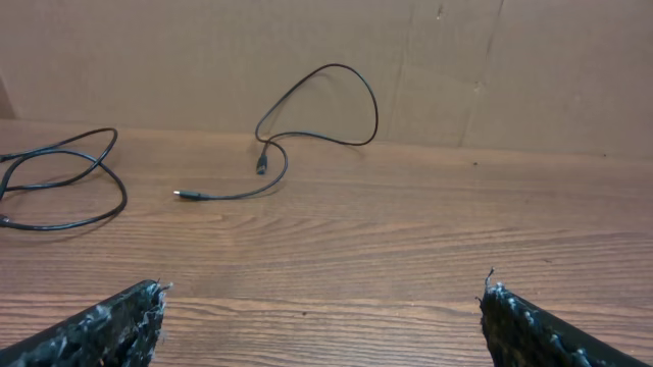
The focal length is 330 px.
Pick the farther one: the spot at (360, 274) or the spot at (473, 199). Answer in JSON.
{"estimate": "spot at (473, 199)"}
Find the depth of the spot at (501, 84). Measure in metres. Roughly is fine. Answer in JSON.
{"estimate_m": 0.59}
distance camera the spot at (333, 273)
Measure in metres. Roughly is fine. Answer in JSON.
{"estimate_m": 0.33}
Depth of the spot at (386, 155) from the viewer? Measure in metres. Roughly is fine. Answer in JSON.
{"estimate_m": 0.58}
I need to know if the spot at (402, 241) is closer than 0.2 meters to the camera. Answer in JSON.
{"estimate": false}
